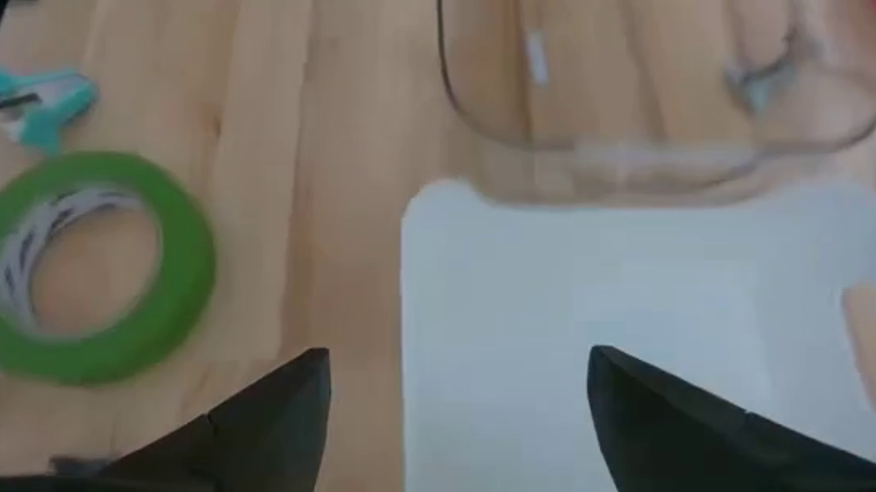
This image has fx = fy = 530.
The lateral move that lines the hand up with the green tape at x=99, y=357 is 157 millimeters to the left.
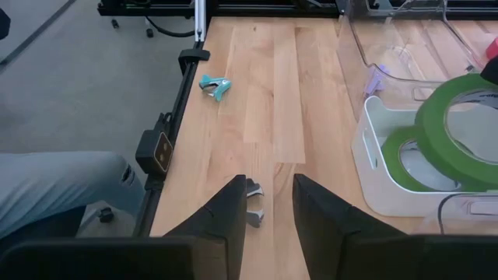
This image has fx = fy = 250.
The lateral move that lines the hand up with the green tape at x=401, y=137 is 205 millimeters to the right.
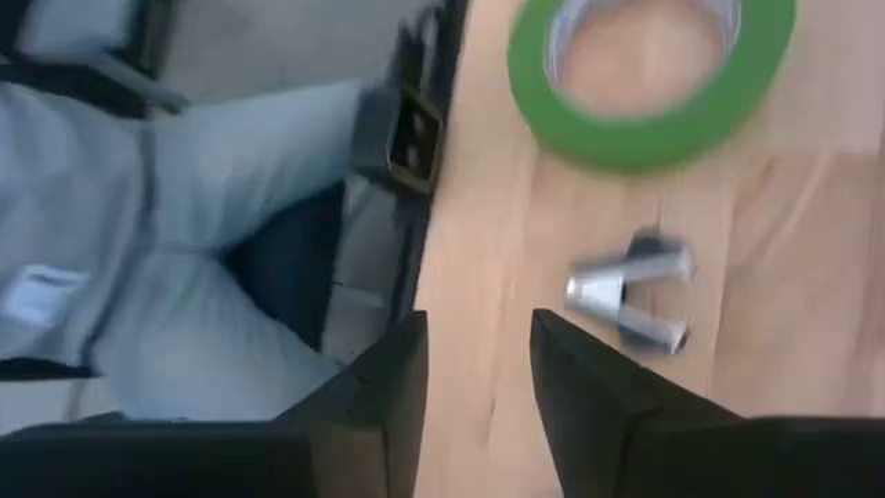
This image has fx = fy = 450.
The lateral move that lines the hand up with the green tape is 78 millimeters to the right.
